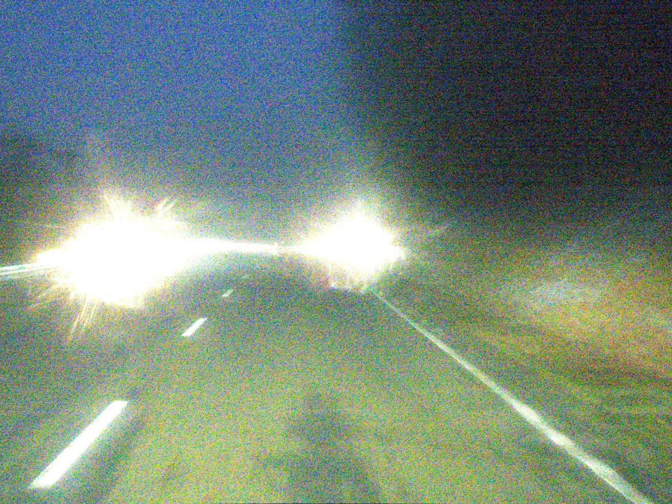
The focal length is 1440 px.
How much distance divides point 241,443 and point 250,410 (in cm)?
187

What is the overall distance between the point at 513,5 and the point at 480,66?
11.5 metres

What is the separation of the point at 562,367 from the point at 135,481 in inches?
277

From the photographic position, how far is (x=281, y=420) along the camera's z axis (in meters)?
11.4

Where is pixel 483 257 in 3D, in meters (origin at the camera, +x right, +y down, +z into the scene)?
(3.90, 0.14, 38.21)

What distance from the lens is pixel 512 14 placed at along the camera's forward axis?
113 feet

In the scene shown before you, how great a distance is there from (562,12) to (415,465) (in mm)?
23683

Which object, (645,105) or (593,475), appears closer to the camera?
(593,475)

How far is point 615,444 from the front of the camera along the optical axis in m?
10.5

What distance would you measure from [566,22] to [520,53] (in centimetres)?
565

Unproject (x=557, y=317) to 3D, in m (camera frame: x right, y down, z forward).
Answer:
(3.12, 0.92, 20.35)

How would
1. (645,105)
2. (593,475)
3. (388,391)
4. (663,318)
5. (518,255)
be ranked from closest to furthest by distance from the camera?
(593,475), (388,391), (663,318), (645,105), (518,255)

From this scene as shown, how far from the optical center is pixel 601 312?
18860 mm

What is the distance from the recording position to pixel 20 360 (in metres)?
16.7

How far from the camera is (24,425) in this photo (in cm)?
1119

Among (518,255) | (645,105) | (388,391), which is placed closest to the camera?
(388,391)

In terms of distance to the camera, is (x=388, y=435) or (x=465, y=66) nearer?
(x=388, y=435)

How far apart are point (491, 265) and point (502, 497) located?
26.4 metres

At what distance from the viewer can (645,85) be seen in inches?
1087

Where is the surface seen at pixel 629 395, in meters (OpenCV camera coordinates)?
(2.40, 1.16, 11.79)

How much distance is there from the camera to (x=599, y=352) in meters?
16.1

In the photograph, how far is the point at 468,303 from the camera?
27344 mm

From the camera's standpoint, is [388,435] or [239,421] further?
[239,421]
